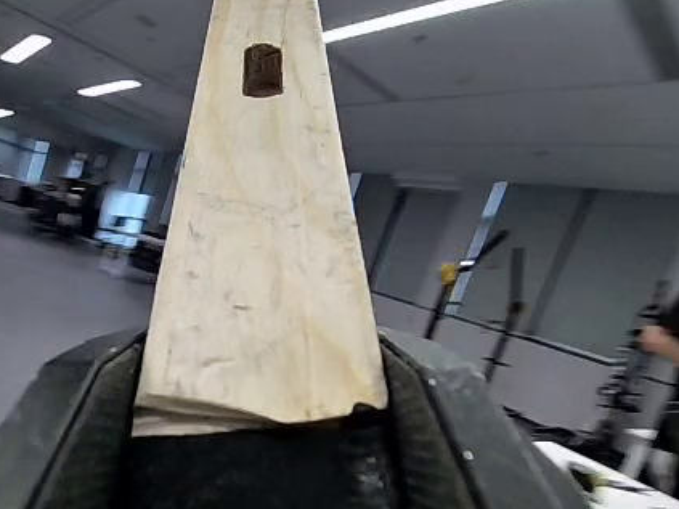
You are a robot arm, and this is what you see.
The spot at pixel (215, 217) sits 10 cm from the camera.
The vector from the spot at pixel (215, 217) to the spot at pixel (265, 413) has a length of 4 cm.
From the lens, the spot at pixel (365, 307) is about 9 cm away.
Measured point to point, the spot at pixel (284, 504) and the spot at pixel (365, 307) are 4 cm apart.
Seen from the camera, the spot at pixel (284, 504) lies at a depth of 7 cm.
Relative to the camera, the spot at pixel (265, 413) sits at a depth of 7 cm.
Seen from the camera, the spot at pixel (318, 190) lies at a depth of 10 cm.
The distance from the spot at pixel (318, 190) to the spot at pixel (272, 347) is 4 cm.
